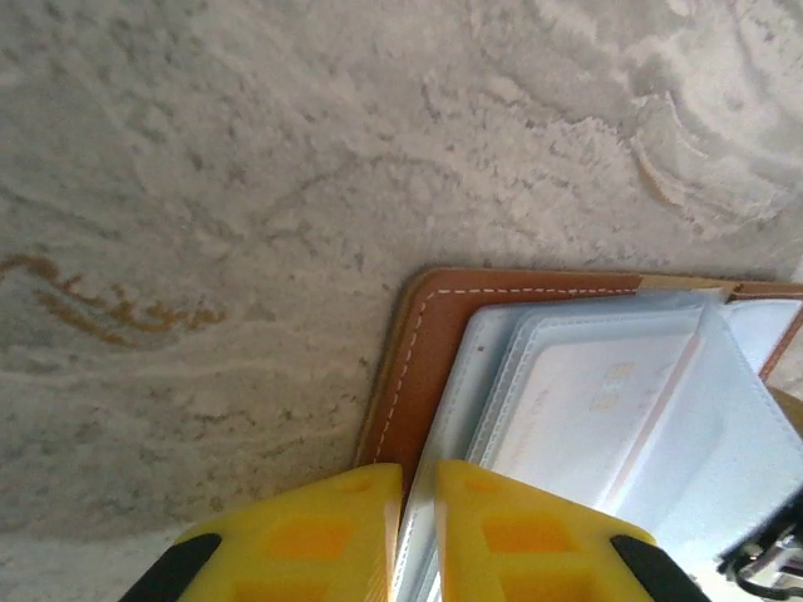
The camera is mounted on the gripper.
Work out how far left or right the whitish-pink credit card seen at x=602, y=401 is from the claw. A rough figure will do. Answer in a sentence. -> The lateral offset of the whitish-pink credit card seen at x=602, y=401 from the gripper fingertips is 0.04m to the right.
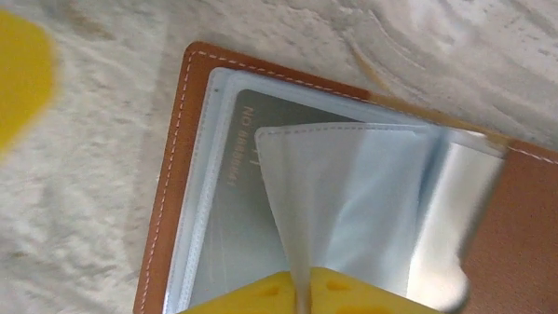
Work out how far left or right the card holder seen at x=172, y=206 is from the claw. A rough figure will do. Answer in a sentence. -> The lateral offset of the card holder seen at x=172, y=206 from the gripper fingertips is 0.05m to the left.
